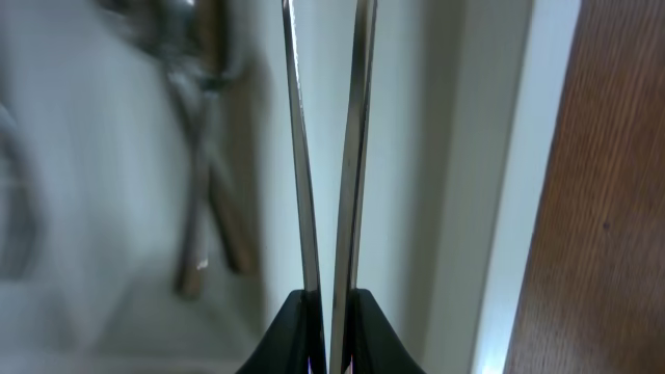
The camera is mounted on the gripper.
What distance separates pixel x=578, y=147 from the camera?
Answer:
About 17.4cm.
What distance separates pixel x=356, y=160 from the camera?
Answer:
About 18.4cm.
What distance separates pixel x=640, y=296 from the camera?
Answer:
About 19.6cm.
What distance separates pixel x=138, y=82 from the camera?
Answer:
About 18.2cm.
